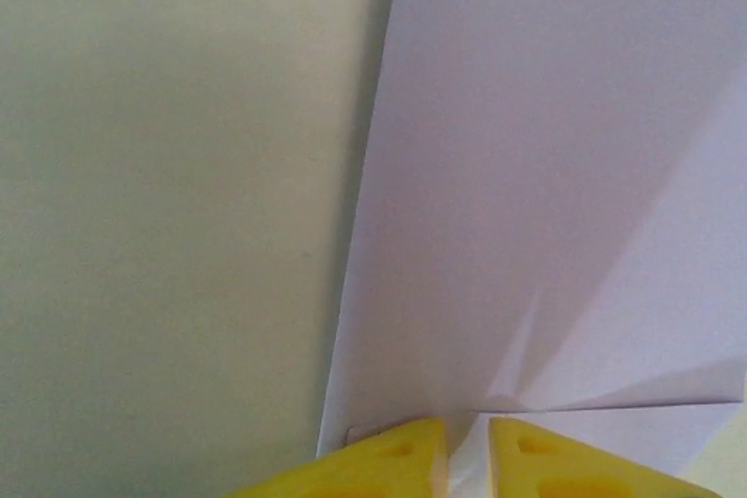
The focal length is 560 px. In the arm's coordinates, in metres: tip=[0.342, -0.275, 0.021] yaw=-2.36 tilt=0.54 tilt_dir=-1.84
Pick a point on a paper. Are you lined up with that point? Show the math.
Paper: at (613, 73)
Spot straight below the gripper: (455, 438)
Error right in the image: about 0.029 m
Error up in the image: about 0.062 m
Image right, in the arm's axes = (cos(yaw), sin(yaw)) = (cos(-2.36), sin(-2.36)) = (-0.710, -0.704)
Image up, in the arm's axes = (-sin(yaw), cos(yaw)) = (0.704, -0.710)
Move = error right * image right + error up * image up = 0.029 * (-0.710, -0.704) + 0.062 * (0.704, -0.710) = (0.023, -0.064) m
Goal = tip + move = (0.342, -0.275) + (0.023, -0.064) = (0.365, -0.339) m
Distance to move = sqrt(0.023^2 + (-0.064)^2) = 0.068 m
Lined up (within 0.02 m)? 0.068 >= 0.02, so no
